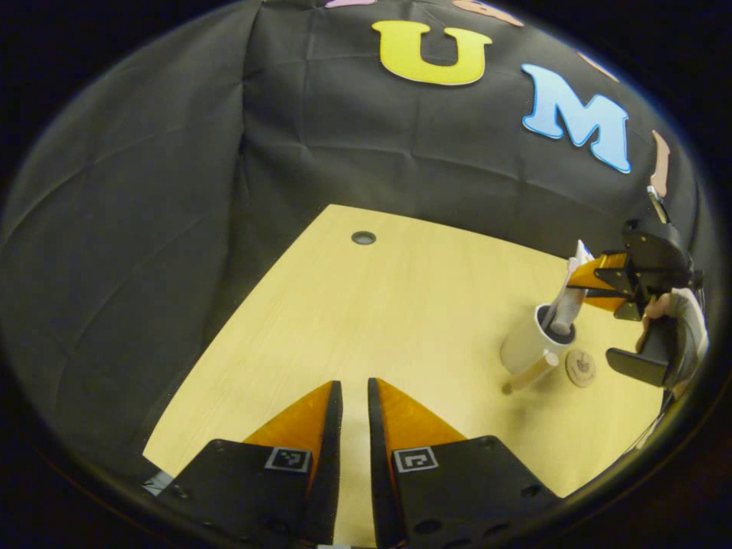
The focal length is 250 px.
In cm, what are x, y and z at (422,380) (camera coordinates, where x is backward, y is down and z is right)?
(-27.4, 15.2, 7.4)

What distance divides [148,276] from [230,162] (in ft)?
1.691

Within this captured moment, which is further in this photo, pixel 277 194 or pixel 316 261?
pixel 277 194

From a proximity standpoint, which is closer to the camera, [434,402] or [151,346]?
[434,402]

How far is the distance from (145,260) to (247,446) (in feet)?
2.293

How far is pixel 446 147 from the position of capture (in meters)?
0.576

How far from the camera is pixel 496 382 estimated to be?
0.887ft

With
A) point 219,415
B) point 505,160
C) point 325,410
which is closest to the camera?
point 325,410

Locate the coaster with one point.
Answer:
(580, 367)

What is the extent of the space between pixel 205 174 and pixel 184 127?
0.205 m

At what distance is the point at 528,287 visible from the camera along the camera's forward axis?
1.439 feet

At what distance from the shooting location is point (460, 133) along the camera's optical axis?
535mm

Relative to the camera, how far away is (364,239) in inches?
21.19

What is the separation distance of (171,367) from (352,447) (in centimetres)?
81.6

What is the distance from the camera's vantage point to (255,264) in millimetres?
995

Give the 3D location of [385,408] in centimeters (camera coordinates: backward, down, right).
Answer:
(-11.0, 8.0, 1.2)

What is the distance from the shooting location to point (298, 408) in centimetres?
10.6

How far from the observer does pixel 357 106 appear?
54.5cm

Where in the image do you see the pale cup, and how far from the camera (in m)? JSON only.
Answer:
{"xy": [536, 341], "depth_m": 0.249}

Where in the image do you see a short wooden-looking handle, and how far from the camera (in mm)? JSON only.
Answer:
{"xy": [532, 372], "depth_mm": 229}

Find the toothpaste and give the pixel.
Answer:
(565,308)
